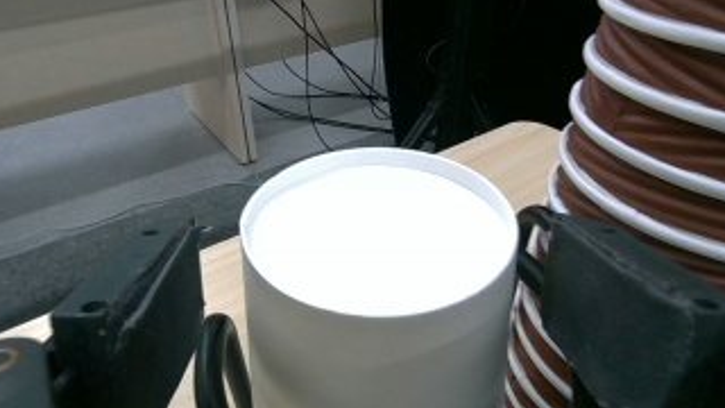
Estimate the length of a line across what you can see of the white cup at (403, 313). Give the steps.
True span ≈ 4.8 cm
Opposite edges: (248, 313), (508, 313)
Apparent span = 508 - 248 = 260 px
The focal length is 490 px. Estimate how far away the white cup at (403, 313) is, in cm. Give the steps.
Depth = focal length × true span / apparent span = 490 × 4.8 / 260 = 9.0 cm
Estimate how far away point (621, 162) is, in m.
0.119
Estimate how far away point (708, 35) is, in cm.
9.5
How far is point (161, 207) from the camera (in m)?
1.495
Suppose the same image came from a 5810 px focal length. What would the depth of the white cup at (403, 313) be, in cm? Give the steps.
Depth = focal length × true span / apparent span = 5810 × 4.8 / 260 = 107.3 cm
